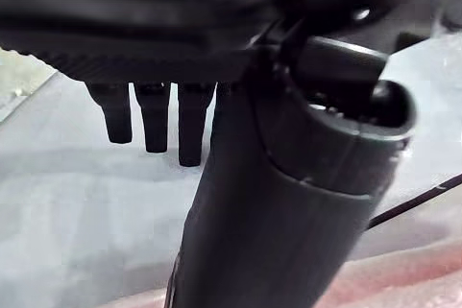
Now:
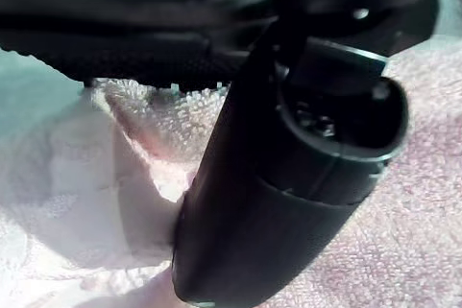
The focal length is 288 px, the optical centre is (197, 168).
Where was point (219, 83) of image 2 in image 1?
on the gripper
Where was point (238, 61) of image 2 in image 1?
on the gripper
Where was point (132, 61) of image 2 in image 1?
on the gripper
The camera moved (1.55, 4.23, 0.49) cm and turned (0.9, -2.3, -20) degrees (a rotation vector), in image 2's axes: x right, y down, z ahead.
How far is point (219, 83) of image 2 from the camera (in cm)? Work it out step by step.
In image 1: it moves with the camera, so can't triangulate
Depth: about 7.7 cm
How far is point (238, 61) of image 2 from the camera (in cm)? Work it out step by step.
In image 1: it moves with the camera, so can't triangulate
Depth: about 6.4 cm
